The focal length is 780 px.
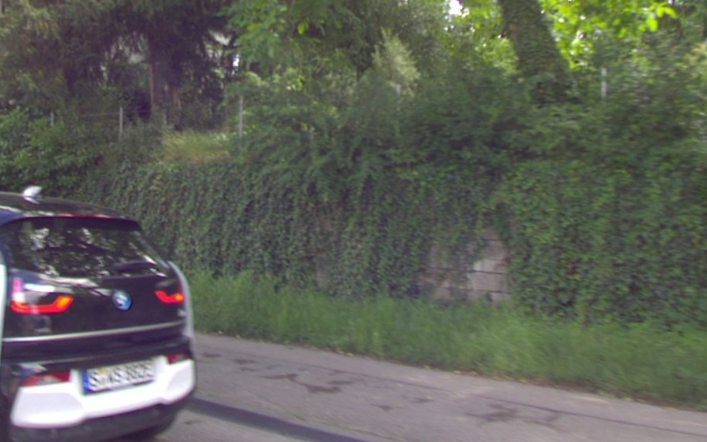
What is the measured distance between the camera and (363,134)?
991cm

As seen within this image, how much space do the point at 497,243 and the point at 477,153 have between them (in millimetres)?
1018

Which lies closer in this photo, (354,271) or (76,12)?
(354,271)

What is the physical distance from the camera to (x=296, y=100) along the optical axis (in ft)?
30.0

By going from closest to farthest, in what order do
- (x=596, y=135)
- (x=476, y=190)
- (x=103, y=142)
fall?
(x=596, y=135) → (x=476, y=190) → (x=103, y=142)

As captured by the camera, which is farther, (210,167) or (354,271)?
(210,167)

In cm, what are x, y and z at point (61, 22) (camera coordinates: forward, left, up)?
(1080, 429, 286)

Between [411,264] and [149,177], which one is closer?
[411,264]

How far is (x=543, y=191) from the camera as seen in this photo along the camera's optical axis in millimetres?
8890

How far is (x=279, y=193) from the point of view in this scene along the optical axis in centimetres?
1043

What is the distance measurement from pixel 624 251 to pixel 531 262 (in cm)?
91

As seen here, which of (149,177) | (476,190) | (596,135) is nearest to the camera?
(596,135)

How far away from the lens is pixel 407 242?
9.56 metres

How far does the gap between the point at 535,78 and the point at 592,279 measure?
91.3 inches

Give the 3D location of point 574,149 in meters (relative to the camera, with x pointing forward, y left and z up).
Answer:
(8.83, -2.29, 0.76)

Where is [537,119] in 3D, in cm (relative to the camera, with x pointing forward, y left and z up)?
(912, -199, 112)

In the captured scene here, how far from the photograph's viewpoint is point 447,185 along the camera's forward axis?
9.41m

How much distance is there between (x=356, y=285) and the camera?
32.2 ft

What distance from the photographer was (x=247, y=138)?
10.3m

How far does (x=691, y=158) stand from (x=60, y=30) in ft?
26.5

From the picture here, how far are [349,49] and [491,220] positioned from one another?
3.78 metres

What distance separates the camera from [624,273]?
842 centimetres

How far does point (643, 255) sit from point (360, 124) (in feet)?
11.1
